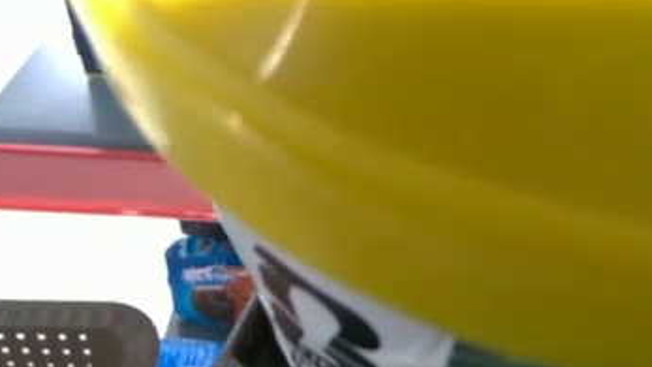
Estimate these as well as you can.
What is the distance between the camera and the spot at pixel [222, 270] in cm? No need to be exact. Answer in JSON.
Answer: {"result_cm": 74}
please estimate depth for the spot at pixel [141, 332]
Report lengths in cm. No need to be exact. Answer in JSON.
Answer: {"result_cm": 37}
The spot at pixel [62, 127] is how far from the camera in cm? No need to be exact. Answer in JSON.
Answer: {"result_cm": 41}
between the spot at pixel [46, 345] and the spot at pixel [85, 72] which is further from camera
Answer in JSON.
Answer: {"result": "spot at pixel [85, 72]"}
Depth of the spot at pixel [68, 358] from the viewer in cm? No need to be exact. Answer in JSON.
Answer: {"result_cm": 38}
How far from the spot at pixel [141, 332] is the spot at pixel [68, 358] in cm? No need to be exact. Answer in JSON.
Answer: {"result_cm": 5}
